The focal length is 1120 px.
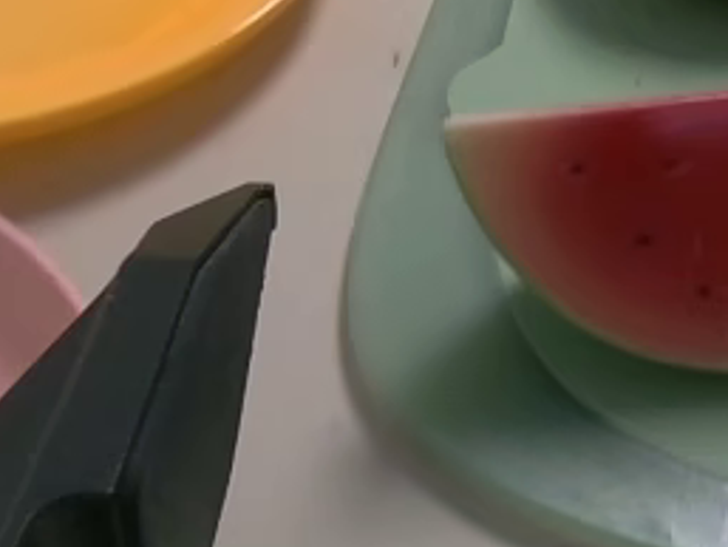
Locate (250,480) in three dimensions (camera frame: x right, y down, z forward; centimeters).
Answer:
(-1.9, 3.6, 20.2)

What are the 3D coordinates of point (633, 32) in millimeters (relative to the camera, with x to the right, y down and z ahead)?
(66, -59, 265)

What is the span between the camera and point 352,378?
21.2cm

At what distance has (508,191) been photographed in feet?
0.566

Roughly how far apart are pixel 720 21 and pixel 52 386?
8.63 inches

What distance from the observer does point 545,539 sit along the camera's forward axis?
188 millimetres

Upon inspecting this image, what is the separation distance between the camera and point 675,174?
0.171 m

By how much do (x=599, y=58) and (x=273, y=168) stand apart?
0.266ft

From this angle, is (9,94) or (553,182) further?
(9,94)

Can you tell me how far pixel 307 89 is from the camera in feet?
0.873

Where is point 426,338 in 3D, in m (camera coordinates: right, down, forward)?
(0.012, 0.012, 0.213)

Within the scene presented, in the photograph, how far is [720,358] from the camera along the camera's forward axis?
0.621 ft

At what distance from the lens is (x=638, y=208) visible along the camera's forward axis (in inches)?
6.84

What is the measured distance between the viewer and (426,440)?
0.200m

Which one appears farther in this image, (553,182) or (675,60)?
(675,60)

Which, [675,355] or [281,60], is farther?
[281,60]

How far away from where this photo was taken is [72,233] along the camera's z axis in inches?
9.51

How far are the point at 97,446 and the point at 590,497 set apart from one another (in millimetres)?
119

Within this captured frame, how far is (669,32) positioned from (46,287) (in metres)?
0.156

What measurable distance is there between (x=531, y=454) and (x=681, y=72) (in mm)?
110
